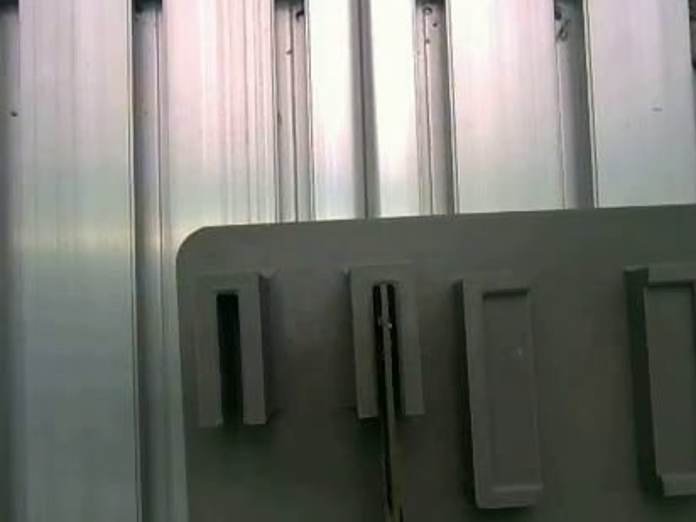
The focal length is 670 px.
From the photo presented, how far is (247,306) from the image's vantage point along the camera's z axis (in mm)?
154

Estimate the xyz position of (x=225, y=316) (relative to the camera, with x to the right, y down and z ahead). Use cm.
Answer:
(-2.9, 1.3, 15.7)

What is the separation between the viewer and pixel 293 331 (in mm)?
173

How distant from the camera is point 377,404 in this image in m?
0.159

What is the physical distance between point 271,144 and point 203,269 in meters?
0.040

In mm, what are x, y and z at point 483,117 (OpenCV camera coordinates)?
(38, -40, 190)

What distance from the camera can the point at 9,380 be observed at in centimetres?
17.9

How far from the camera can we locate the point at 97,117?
0.613ft

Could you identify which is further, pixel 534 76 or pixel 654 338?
pixel 534 76

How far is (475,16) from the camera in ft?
0.633

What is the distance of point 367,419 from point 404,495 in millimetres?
22

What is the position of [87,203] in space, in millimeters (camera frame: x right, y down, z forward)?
(-71, -16, 184)

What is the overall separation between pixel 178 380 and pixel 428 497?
7.3 centimetres

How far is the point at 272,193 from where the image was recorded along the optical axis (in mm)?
185

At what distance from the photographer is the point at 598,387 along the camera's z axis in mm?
174

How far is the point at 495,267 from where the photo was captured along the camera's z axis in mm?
176

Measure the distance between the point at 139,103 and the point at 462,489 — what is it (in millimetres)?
136

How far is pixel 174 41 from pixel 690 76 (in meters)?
0.146

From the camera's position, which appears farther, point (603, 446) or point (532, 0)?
point (532, 0)

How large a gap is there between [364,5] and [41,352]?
131 millimetres

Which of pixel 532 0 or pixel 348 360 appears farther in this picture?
pixel 532 0
